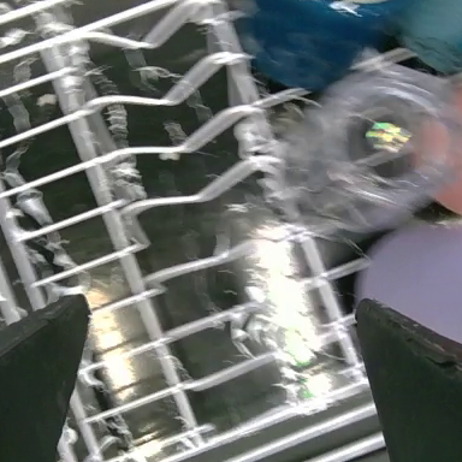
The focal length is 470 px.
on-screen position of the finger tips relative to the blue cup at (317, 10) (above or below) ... Below
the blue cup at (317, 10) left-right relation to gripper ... Right
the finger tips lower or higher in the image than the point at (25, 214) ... Lower
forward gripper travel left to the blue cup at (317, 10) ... 14.7 cm
